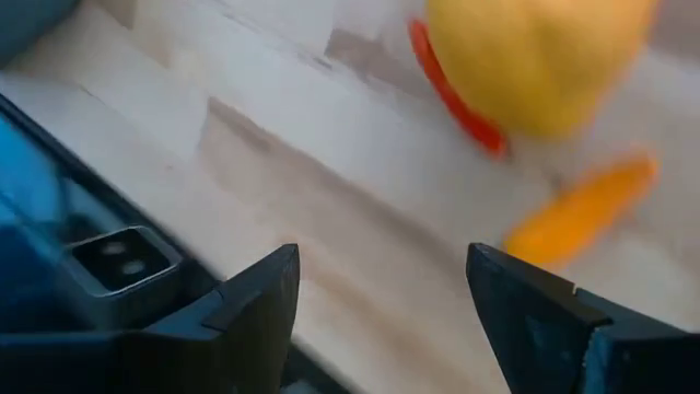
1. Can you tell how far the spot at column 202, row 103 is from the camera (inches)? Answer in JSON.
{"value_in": 7.4}
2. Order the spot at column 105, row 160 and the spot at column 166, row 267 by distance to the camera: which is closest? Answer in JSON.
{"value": "spot at column 166, row 267"}
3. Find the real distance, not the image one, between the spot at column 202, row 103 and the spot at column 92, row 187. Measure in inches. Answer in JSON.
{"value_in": 4.7}
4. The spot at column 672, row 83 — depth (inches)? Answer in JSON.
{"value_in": 4.1}
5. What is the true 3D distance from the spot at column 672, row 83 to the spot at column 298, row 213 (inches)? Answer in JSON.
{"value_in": 5.8}
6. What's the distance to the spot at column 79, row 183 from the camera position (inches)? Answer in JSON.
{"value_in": 9.6}
